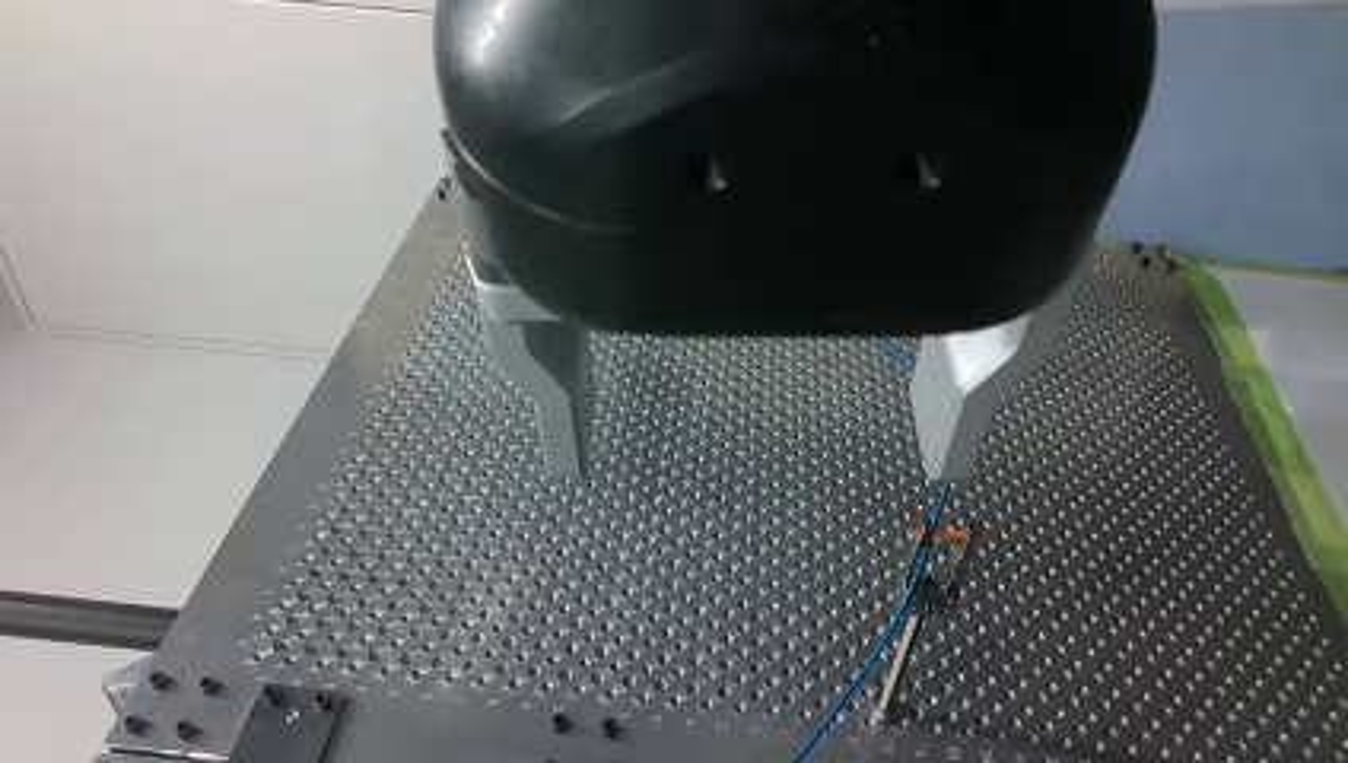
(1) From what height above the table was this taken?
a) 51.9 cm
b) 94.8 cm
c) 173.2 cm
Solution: a)
